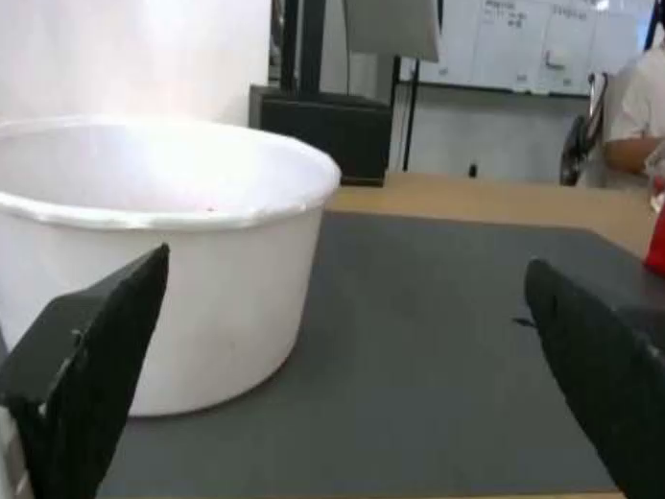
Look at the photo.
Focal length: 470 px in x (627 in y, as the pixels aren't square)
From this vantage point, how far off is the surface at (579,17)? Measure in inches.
Depth: 119.3 inches.

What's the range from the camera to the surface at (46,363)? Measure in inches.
About 3.1 inches.

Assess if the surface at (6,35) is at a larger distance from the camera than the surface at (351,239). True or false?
True.

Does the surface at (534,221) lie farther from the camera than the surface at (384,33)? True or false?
False.

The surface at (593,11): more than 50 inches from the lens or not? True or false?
True.

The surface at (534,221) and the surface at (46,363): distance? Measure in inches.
27.1 inches

